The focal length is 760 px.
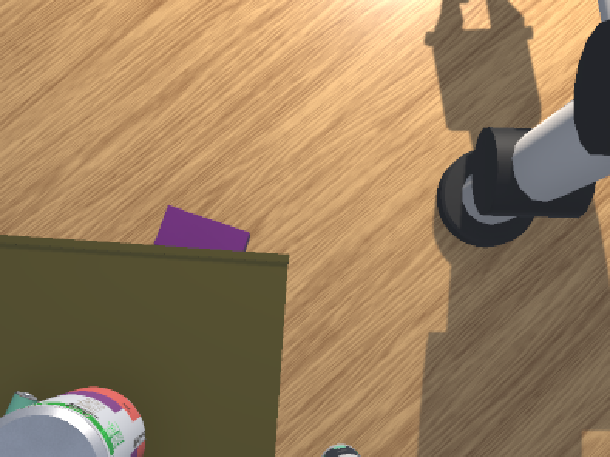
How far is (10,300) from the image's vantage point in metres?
0.484

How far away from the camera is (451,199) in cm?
101.0

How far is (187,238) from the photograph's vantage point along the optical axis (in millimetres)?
961

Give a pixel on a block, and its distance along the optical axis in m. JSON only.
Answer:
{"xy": [198, 232], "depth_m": 0.963}

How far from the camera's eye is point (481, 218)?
38.98 inches

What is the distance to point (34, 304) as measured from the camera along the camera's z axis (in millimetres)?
484

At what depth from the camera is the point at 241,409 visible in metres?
0.483

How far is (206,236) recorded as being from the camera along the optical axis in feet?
3.158

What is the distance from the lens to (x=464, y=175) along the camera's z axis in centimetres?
101.5
